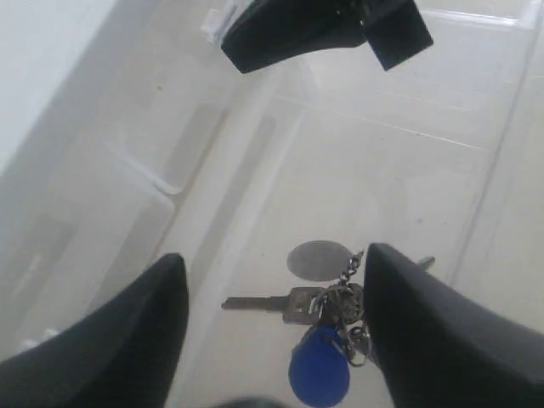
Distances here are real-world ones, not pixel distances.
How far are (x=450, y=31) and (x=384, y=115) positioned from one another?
10.1 cm

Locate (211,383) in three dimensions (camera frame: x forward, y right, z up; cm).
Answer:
(32.1, -4.5, -15.1)

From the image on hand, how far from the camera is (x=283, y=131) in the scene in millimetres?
392

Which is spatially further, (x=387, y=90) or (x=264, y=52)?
(x=387, y=90)

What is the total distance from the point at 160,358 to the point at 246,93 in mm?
346

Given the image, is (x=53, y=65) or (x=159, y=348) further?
(x=53, y=65)

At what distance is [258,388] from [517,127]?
0.914 ft

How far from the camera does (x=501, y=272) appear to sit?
0.289 metres

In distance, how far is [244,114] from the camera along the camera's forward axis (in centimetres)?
42.0

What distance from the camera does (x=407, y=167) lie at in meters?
0.343

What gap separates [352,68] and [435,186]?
0.478ft

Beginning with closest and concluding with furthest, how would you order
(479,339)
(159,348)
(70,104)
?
1. (479,339)
2. (159,348)
3. (70,104)

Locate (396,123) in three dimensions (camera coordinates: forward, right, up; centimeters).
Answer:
(36.4, 10.9, 5.3)

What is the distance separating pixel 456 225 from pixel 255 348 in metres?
0.178

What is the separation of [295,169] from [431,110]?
0.415ft

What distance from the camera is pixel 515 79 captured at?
34.4 cm

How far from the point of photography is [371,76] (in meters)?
0.393

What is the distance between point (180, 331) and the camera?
11.1 cm

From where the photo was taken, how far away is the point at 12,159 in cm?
16.1

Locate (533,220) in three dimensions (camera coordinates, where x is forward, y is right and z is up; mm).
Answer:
(296, 184, -25)

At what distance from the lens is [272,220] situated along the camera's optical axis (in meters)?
0.365

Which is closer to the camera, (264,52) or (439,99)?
(264,52)

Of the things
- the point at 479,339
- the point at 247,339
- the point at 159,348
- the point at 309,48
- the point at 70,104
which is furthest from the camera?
the point at 247,339
